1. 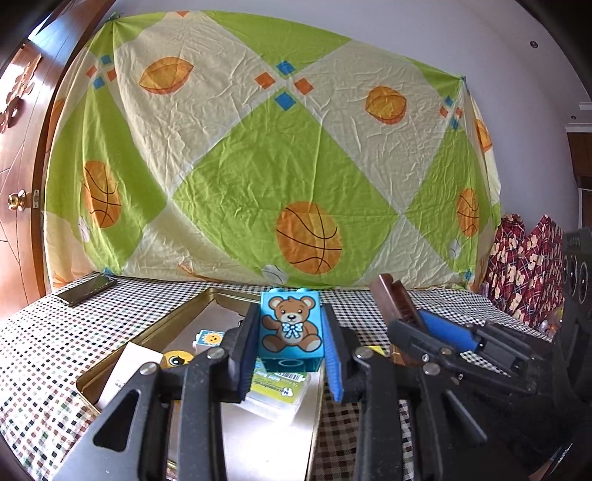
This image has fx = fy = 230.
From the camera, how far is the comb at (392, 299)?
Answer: The comb at (392, 299) sits about 5.8in away.
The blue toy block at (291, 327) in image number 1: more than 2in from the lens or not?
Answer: Yes.
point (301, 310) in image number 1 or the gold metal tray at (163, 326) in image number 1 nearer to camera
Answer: Point (301, 310) in image number 1 is closest.
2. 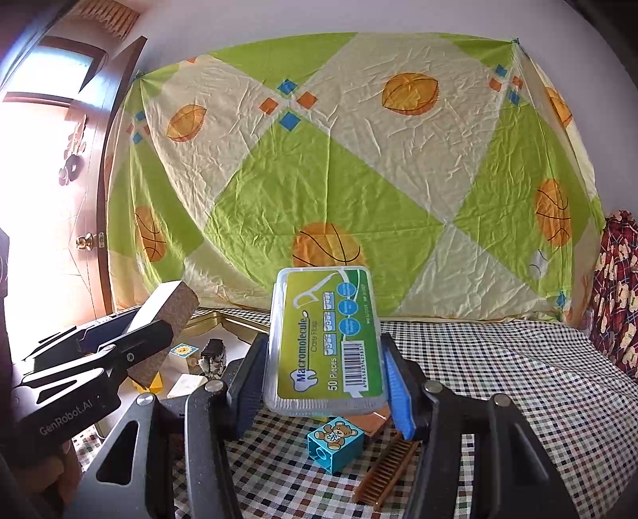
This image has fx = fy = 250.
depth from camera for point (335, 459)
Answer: The depth is 6.1in.
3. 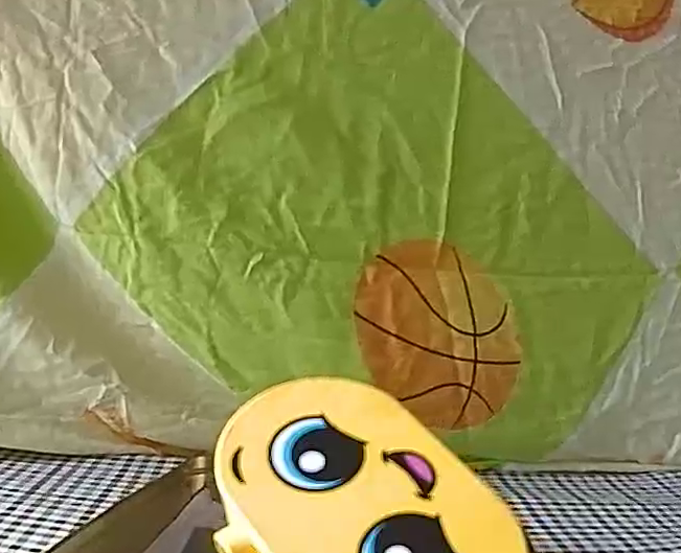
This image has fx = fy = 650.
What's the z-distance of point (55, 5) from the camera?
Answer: 18.8in from the camera.
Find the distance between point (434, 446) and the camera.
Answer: Maybe 4.3in.
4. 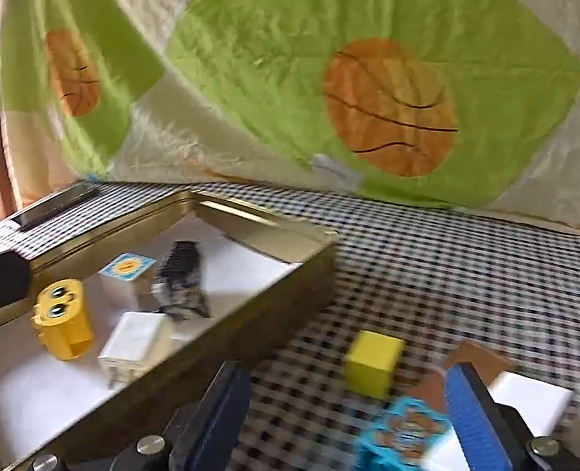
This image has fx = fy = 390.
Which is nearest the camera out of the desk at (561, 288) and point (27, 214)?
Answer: That would be the desk at (561, 288).
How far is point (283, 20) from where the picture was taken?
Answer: Maybe 15.9in.
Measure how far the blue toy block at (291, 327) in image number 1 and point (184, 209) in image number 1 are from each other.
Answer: approx 17.1in
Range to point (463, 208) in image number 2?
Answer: Point (463, 208) in image number 2 sits about 16.6in away.
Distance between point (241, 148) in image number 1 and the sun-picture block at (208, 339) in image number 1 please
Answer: ~14.6in
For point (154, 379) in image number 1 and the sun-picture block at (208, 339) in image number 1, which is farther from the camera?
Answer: The sun-picture block at (208, 339) in image number 1, it's more distant.
